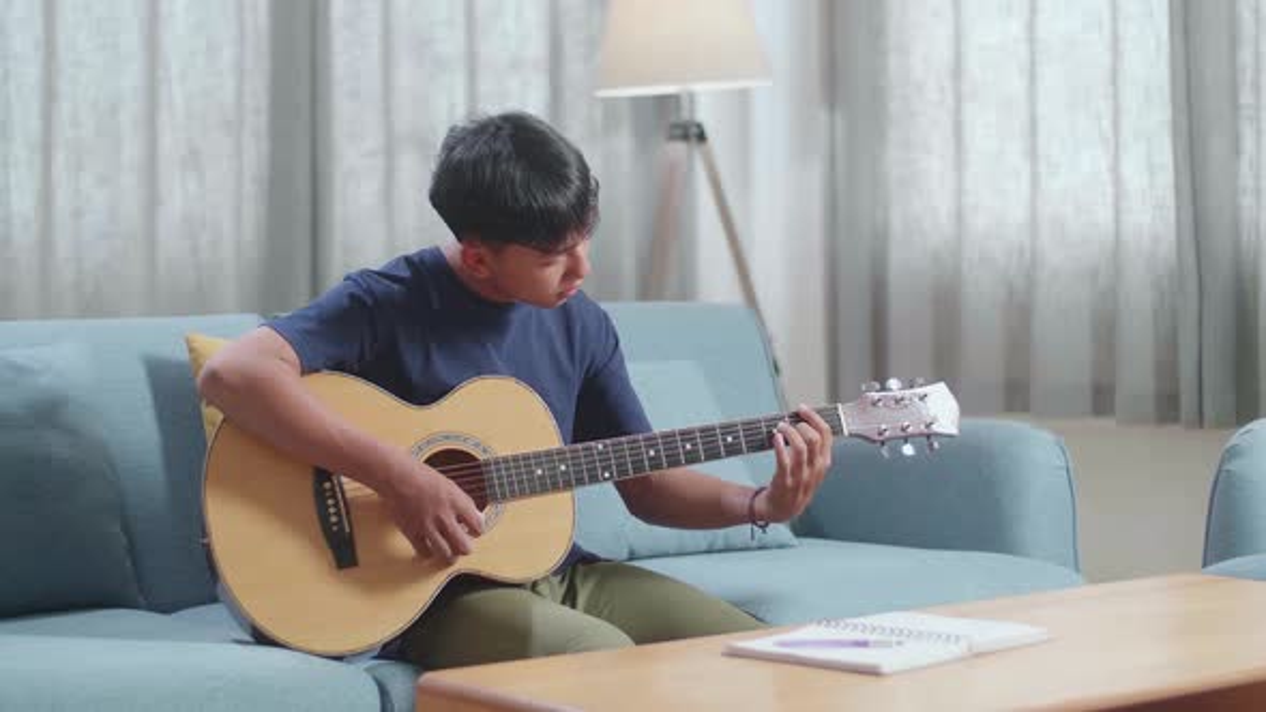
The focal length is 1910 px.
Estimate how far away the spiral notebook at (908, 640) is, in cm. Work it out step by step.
Opposite edges: (727, 652), (1047, 632)
Real size ≈ 28.3 cm
Size in pixels = √((1047 - 727)² + (652 - 632)²) = 321 px
Distance = focal length · real size / size in pixels = 1910 · 28.3 / 321 = 168.4 cm
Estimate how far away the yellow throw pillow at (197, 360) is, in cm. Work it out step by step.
Opposite edges: (205, 335), (205, 441)
Real size ≈ 13.1 cm
Size in pixels = 441 - 335 = 106 px
Distance = focal length · real size / size in pixels = 1910 · 13.1 / 106 = 236.0 cm
